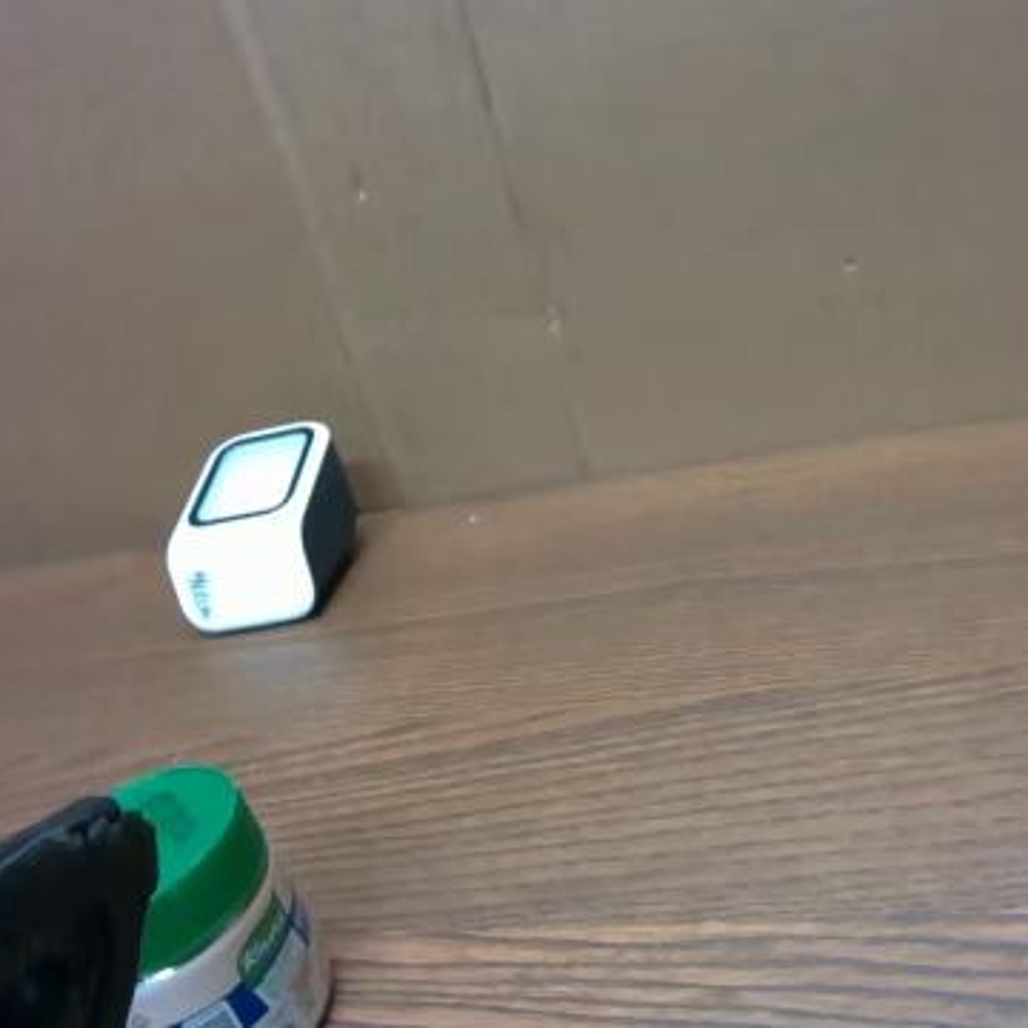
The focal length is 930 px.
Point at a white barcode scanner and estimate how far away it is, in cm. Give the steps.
Position in the image: (264, 541)
Endpoints: (167, 553), (353, 506)
Size in pixels = √((353 − 167)² + (553 − 506)²) = 192 px
True size ≈ 11.8 cm
Depth = focal length × true size ÷ size in pixels = 930 × 11.8 ÷ 192 = 57.2 cm
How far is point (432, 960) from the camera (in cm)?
31.8
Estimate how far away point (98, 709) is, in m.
0.530
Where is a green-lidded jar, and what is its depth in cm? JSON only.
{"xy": [229, 955], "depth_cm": 26.4}
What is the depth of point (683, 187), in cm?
56.1
